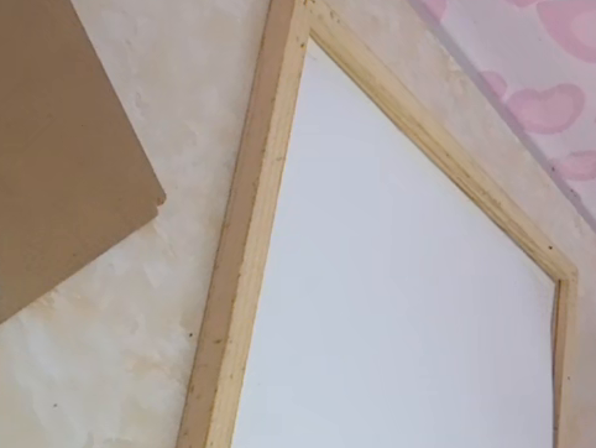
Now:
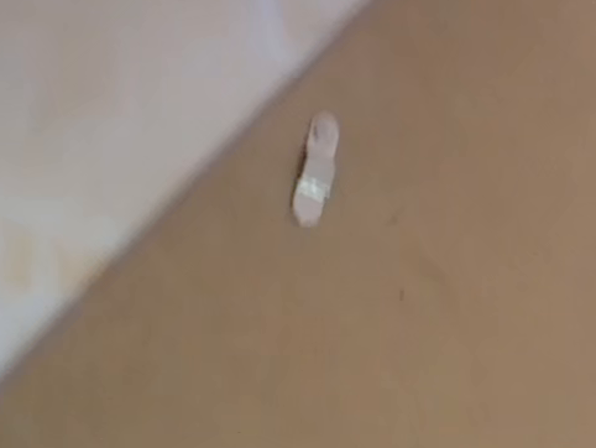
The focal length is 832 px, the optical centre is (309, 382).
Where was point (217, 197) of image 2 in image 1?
out of view
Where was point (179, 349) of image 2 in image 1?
out of view
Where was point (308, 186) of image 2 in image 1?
out of view
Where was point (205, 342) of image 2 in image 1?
out of view
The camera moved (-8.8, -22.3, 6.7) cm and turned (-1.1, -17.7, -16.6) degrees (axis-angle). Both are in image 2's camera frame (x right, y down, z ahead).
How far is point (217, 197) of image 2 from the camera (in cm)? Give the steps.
Same point in image 1: out of view, so can't triangulate
Depth by eye ≈ 18.0 cm
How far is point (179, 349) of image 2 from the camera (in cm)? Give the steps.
Same point in image 1: out of view, so can't triangulate
Depth by eye ≈ 17.7 cm
